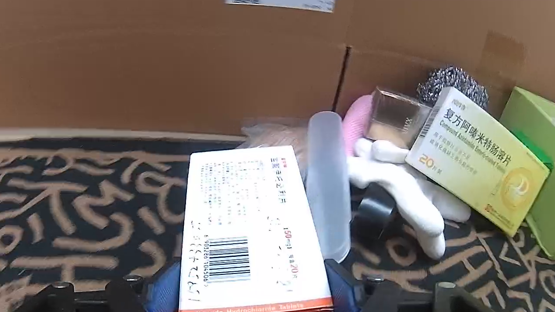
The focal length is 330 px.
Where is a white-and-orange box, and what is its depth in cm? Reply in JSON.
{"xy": [253, 271], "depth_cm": 13.2}
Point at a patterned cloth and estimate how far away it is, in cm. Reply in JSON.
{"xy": [3, 221], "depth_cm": 16.5}
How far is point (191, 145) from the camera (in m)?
0.251
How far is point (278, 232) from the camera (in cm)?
14.6
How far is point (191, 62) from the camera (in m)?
0.227
